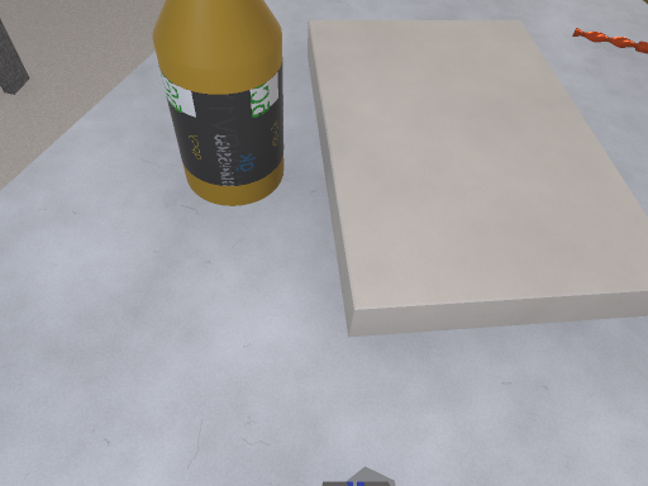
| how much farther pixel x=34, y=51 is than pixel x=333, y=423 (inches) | 65 |
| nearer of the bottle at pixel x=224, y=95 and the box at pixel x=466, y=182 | bottle |
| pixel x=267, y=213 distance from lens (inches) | 10 |
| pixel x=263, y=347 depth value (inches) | 8 |
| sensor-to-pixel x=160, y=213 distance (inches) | 10 |
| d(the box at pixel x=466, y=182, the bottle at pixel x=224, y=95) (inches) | 5 |
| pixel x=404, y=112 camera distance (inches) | 10 |
